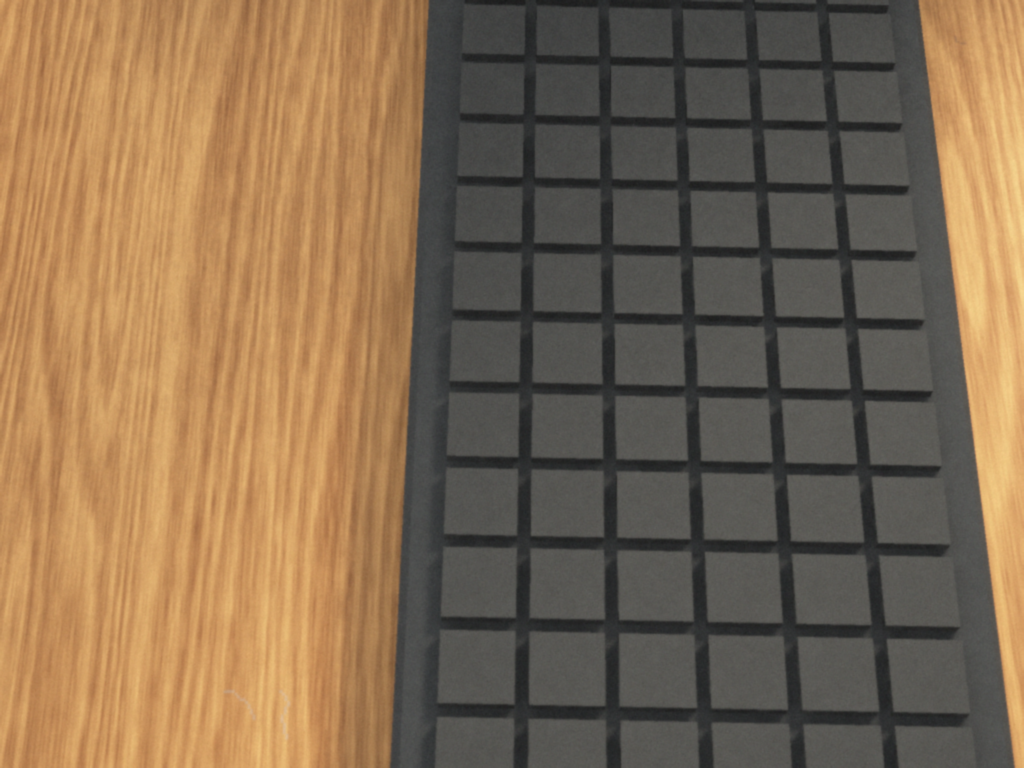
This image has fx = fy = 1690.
[INFO] the spot at pixel (53, 494) camera distance: 391 mm
[INFO] which farther the spot at pixel (189, 160) vs the spot at pixel (690, 741): The spot at pixel (189, 160)
[INFO] viewer distance to the spot at pixel (859, 532): 371 mm
[INFO] the spot at pixel (859, 532) ↔ the spot at pixel (735, 471) distance: 31 mm
[INFO] d(the spot at pixel (690, 741), the spot at pixel (189, 160)): 198 mm
[INFO] 3D distance between the spot at pixel (532, 322) and the spot at pixel (53, 494): 118 mm
[INFO] the spot at pixel (735, 471) distance from lens: 380 mm
